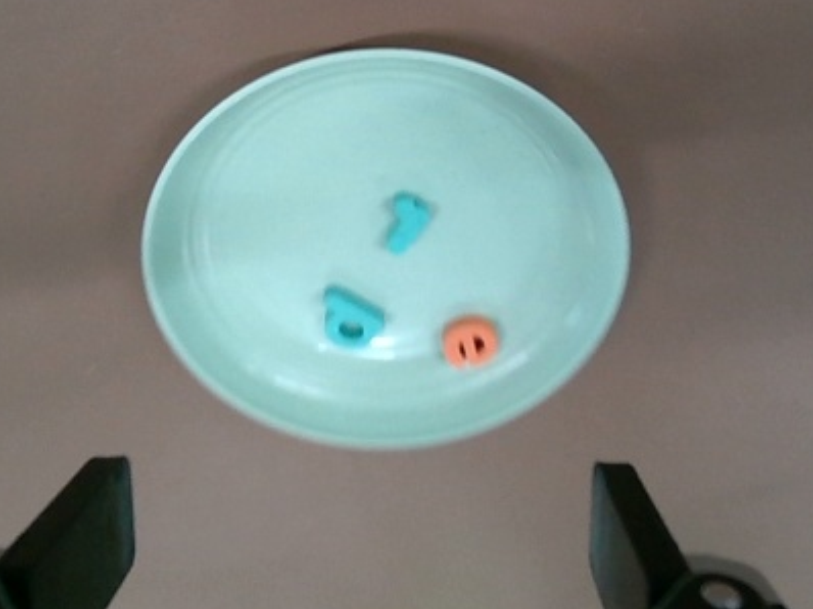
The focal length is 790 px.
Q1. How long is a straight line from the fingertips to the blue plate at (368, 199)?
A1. around 18.0 cm

